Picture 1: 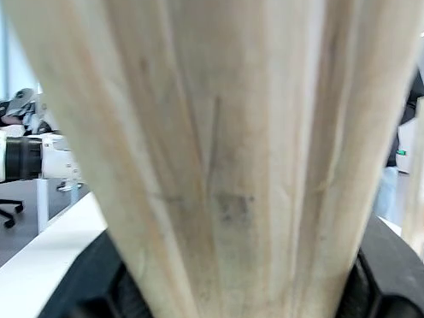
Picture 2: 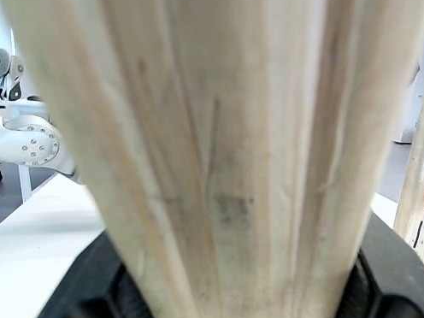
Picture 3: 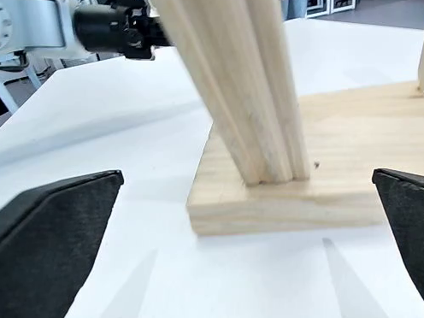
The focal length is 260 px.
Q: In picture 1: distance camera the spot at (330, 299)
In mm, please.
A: 57 mm.
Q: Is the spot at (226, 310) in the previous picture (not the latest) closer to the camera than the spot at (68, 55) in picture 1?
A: No.
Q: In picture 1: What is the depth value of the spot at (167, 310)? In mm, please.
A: 62 mm.
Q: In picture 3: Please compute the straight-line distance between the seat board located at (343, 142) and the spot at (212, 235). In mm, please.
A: 103 mm.
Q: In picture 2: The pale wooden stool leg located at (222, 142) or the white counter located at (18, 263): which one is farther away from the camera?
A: The white counter.
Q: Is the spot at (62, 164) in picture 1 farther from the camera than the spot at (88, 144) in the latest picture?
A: Yes.
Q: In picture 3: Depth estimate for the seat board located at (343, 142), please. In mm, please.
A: 163 mm.
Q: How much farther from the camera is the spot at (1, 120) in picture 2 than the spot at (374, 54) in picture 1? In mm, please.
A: 318 mm.
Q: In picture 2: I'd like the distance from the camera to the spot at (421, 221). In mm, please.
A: 228 mm.
